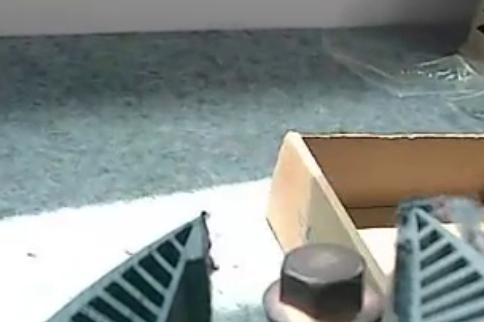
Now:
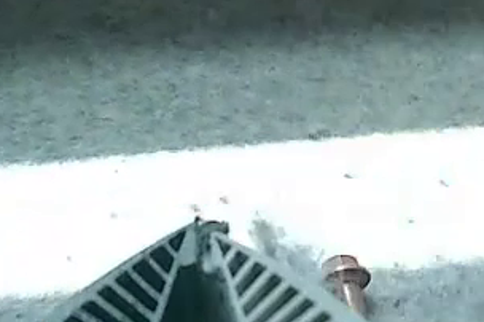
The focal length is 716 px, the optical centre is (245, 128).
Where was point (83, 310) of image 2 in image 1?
on the gripper
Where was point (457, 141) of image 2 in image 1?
[145, 210]
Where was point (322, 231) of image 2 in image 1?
out of view
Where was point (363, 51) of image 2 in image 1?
[55, 126]
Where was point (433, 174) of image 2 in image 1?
[120, 245]
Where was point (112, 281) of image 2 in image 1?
on the gripper
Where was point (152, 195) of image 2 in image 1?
out of view
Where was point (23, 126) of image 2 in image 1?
out of view
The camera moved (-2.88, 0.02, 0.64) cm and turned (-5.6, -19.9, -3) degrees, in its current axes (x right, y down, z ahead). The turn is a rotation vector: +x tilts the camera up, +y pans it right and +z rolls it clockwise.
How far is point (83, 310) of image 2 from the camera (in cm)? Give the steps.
Same point in image 1: it moves with the camera, so can't triangulate
Depth by eye ≈ 10.6 cm
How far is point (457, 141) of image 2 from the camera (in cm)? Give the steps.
Same point in image 1: (145, 210)
Lens distortion: small
Corrected for the turn = (145, 210) rotated by (5.6, 19.9, 3) degrees = (394, 141)
Parallax in x = 394 - 457 = -63 px
Pixels from centre = 394 - 245 = 149 px
Depth = (focal length × move right - pixels from centre × move ahead) / parallax = (716 × (-2.88) - 149 × 0.64) / (-63) = (-2062.08 - 95.36) / (-63) = -2157.44 / (-63) = 34.2 cm
